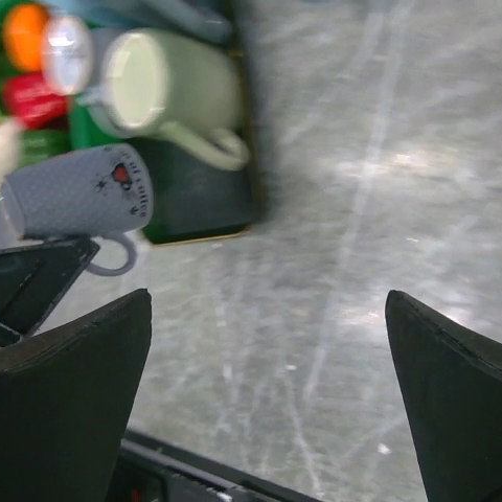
Prompt: Distance of the white mug located at <168, 86> from the lens? [centimeters]
Response: 31 centimeters

Prompt: The gripper needs to line up with the white mug located at <168, 86>; what side-to-side move does that take? [centimeters]
Response: left 8 centimeters

